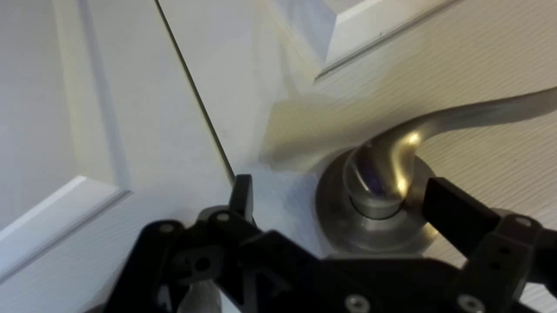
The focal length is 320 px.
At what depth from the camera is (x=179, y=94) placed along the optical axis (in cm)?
24.7

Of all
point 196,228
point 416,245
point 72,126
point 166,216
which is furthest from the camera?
point 72,126

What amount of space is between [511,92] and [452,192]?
8.8 centimetres

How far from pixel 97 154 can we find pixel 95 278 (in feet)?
0.30

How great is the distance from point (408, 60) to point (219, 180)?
0.471 ft

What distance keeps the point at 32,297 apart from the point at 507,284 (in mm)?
268

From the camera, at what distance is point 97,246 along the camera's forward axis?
0.700ft

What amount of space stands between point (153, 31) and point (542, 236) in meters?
0.30

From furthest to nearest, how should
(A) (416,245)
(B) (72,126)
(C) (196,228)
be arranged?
1. (B) (72,126)
2. (A) (416,245)
3. (C) (196,228)

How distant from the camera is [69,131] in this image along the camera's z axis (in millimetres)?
268

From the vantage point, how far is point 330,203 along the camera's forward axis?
172 millimetres

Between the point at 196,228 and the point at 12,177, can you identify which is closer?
the point at 196,228

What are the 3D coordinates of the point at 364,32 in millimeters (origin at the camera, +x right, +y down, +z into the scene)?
(58, -86, 220)

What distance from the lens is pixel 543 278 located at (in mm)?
114

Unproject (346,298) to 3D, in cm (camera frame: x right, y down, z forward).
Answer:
(1.5, 3.1, 7.1)

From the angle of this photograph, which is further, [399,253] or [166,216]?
[166,216]

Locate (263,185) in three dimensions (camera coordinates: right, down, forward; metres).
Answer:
(-0.010, 0.018, 0.197)

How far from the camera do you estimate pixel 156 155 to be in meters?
0.23

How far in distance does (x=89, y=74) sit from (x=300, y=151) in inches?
8.64

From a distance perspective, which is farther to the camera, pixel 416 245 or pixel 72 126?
pixel 72 126

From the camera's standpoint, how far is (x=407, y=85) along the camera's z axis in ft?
0.65

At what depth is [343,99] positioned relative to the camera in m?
0.21

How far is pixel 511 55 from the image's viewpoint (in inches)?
7.44
